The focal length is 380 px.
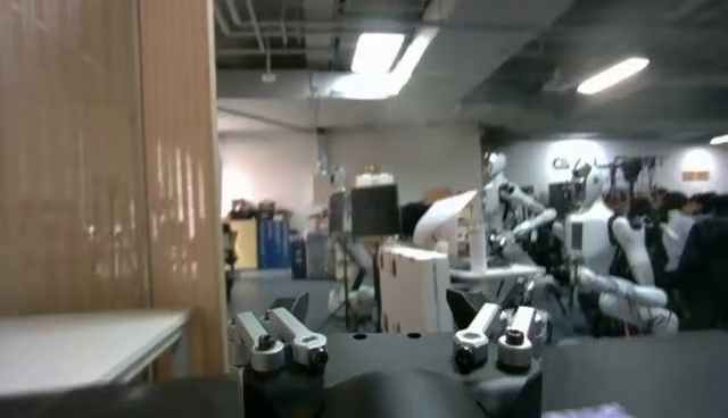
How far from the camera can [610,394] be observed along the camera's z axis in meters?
0.459

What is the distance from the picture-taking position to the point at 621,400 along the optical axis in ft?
1.478

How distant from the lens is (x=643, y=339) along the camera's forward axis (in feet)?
2.055

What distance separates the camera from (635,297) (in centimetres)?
187.1

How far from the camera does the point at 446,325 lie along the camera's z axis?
1.387m

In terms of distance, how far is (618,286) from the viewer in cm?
192.1

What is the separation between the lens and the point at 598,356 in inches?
22.45
